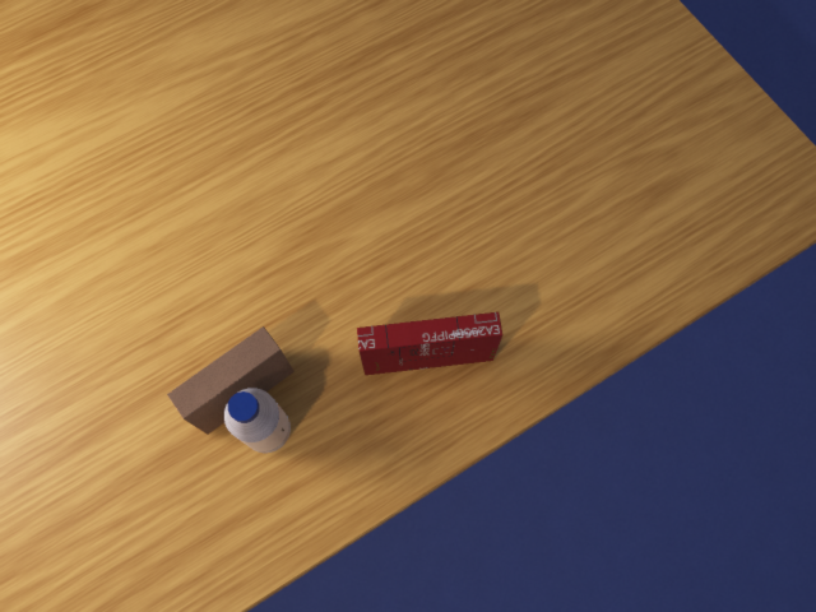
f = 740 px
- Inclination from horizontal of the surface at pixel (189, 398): 0 deg
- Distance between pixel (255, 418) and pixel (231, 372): 0.065 m
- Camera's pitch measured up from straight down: 19 deg
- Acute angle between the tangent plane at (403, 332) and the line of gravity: 90 deg
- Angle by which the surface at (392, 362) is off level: 90 deg
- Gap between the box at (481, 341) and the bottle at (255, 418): 0.103 m
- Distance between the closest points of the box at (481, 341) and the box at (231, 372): 0.084 m
